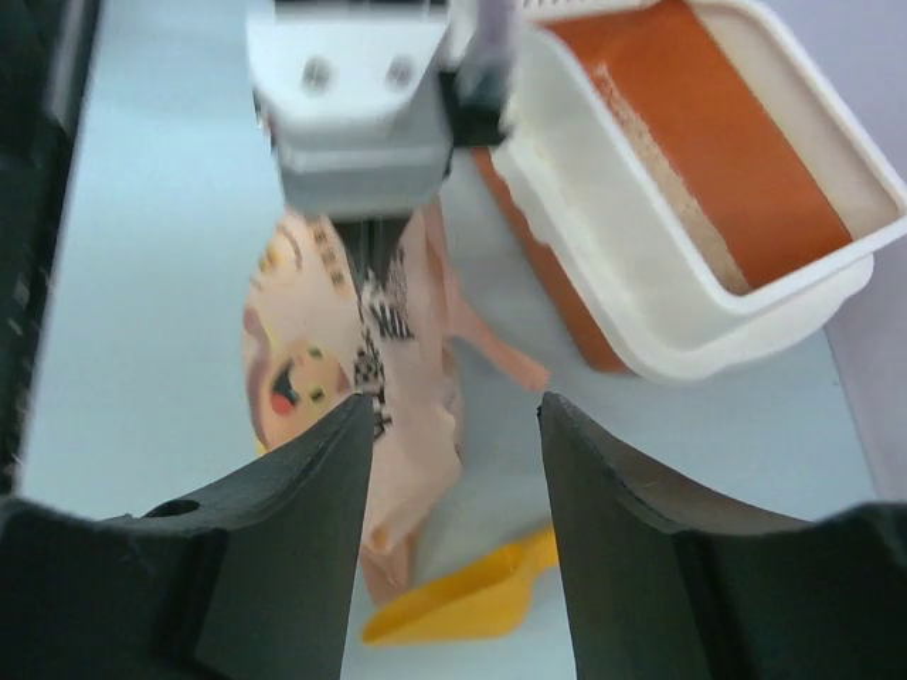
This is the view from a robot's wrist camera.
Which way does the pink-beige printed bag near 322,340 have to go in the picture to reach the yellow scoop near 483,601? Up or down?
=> down
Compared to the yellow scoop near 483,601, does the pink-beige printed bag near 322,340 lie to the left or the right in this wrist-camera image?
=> left
